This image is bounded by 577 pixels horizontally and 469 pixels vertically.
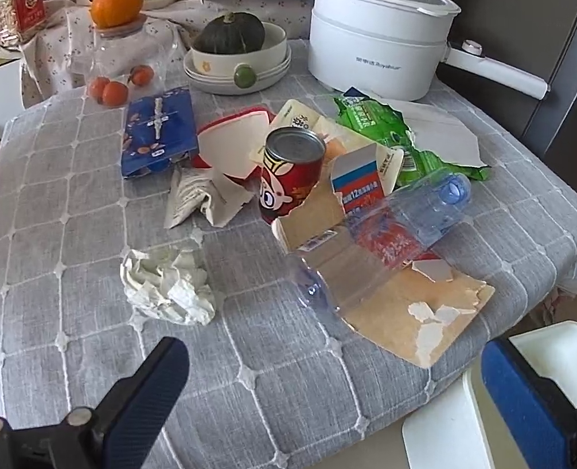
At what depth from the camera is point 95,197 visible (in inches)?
13.29

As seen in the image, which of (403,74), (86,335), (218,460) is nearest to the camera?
(218,460)

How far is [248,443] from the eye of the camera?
0.697 ft

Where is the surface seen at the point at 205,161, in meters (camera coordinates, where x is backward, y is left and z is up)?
(-0.387, 0.095, 0.082)

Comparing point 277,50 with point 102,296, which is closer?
point 102,296

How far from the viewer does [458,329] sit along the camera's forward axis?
24.3cm

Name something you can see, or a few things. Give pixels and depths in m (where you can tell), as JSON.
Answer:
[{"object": "clear plastic bottle", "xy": [378, 242]}, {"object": "torn brown envelope", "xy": [418, 311], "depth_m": 0.267}, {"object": "squash", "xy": [234, 47], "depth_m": 0.446}, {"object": "grey checked tablecloth", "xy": [80, 248], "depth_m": 0.292}, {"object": "green wrapper", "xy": [378, 128], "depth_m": 0.379}, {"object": "red can", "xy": [292, 176], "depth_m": 0.279}]

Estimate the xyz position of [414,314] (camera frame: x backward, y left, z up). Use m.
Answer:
(-0.266, -0.100, -0.064)

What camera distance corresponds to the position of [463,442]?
0.28 metres

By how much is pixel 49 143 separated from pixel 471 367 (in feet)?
1.89

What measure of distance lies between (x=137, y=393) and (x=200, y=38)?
0.51 m

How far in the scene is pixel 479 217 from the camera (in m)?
0.36

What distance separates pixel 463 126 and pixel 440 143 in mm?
77

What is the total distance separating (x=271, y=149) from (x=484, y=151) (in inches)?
13.85

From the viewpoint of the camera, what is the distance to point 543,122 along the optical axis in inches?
21.29

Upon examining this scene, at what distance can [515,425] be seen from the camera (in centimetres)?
7.3

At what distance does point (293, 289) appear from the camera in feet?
0.95

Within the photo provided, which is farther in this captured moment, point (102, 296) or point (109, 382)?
point (102, 296)
